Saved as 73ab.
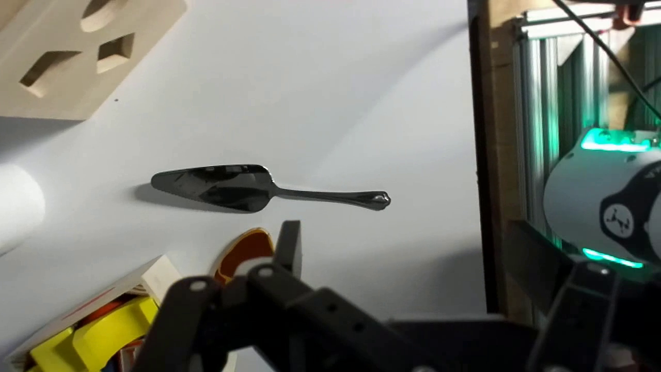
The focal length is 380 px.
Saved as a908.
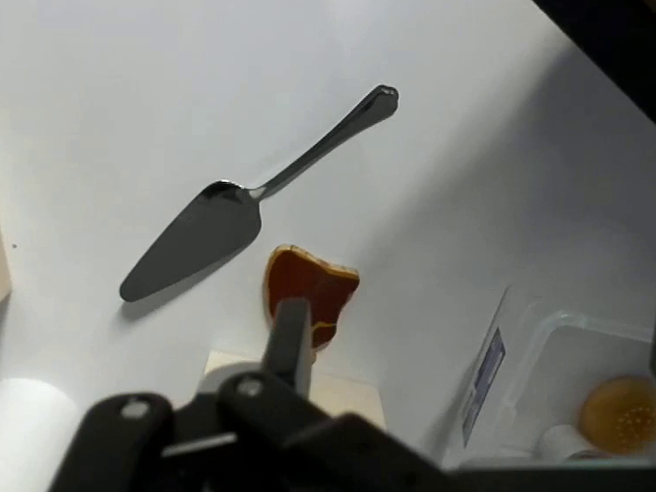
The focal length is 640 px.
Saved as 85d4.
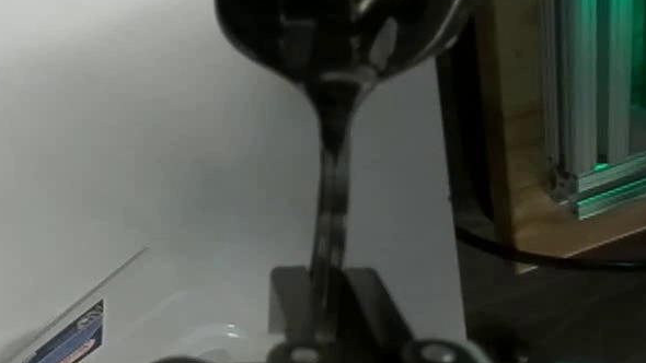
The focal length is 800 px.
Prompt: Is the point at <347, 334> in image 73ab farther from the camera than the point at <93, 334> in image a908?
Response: no

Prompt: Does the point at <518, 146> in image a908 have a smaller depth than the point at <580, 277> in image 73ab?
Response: no

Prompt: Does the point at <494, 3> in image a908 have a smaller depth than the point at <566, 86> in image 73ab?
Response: yes

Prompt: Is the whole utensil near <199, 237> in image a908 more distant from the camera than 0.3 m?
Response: yes

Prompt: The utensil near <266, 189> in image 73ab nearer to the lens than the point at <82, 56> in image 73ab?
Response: no

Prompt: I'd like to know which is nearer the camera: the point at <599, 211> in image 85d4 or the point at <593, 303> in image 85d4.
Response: point at <599, 211> in image 85d4

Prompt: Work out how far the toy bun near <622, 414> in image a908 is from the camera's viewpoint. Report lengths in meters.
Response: 0.509

